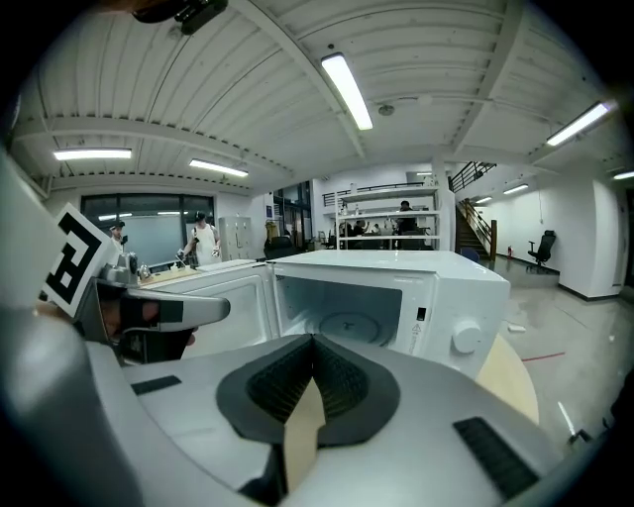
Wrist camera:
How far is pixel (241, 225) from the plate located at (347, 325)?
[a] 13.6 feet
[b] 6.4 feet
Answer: a
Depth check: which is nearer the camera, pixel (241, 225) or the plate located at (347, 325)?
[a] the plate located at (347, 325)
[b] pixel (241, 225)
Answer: a
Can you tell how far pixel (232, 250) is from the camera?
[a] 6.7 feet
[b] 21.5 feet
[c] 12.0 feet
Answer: c
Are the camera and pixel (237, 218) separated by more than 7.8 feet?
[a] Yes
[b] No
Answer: a
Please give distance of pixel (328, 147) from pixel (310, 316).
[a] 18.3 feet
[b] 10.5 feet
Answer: b
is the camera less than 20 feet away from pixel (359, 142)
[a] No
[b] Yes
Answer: b
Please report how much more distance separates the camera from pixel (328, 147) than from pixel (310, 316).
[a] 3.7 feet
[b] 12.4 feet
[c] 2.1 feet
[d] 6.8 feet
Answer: d
